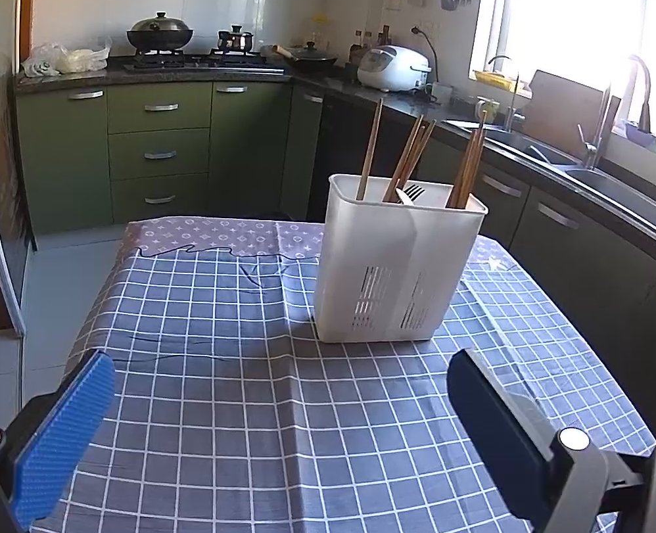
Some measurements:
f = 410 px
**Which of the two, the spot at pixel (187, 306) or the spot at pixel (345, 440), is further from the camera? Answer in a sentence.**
When the spot at pixel (187, 306) and the spot at pixel (345, 440) are compared by camera distance, the farther is the spot at pixel (187, 306).

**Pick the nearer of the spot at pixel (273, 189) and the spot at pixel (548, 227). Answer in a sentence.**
Of the spot at pixel (273, 189) and the spot at pixel (548, 227), the one in front from the camera's view is the spot at pixel (548, 227).

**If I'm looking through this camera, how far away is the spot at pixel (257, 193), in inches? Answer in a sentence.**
The estimated depth of the spot at pixel (257, 193) from the camera is 80.6 in.

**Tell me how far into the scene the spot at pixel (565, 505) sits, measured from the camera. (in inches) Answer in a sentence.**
Relative to the camera, the spot at pixel (565, 505) sits at a depth of 2.1 in.

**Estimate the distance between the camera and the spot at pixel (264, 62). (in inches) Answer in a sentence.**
Relative to the camera, the spot at pixel (264, 62) sits at a depth of 75.0 in.

